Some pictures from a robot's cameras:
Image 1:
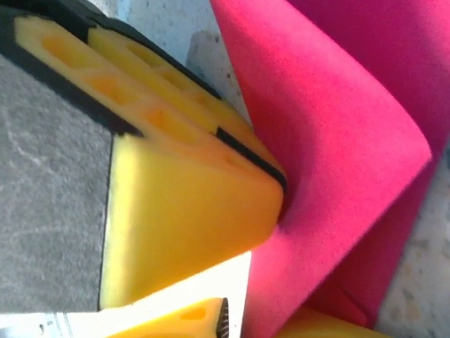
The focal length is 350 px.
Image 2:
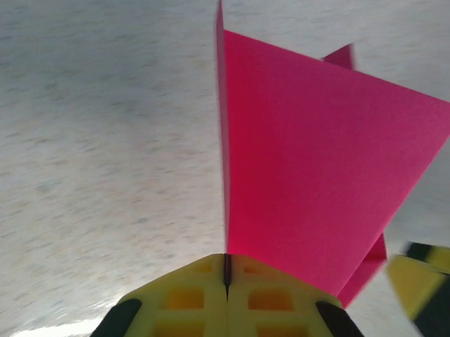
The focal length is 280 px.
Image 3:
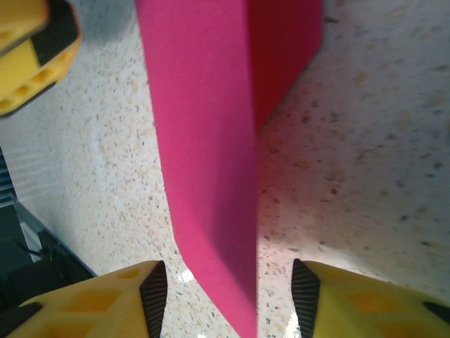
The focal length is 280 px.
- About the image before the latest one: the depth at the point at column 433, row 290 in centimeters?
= 16.4
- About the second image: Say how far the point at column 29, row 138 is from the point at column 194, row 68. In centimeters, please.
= 13.5
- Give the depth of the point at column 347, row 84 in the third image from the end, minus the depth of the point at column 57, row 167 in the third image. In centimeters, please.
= -24.1
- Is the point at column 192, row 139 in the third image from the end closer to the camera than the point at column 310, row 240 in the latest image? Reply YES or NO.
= YES.
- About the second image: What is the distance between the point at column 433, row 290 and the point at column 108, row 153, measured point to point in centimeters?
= 23.3
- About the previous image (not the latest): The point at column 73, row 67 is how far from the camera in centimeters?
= 19.9
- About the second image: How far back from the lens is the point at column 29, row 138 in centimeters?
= 18.9
